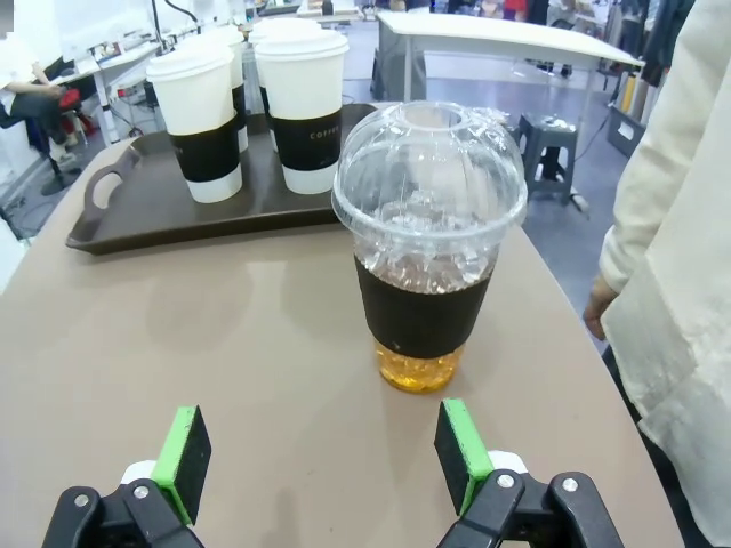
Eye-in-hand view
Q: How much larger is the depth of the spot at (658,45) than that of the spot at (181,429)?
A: About 162.2 centimetres.
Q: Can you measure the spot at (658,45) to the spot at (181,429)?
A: About 285.1 centimetres.
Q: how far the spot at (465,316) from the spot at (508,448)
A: About 10.0 centimetres.
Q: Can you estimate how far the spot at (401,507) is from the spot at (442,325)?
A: About 11.0 centimetres.
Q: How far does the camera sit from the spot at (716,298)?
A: About 23.4 centimetres.
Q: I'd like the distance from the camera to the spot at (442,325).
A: About 20.8 centimetres.
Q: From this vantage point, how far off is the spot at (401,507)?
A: About 21.5 centimetres.
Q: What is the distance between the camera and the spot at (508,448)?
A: About 23.9 centimetres.
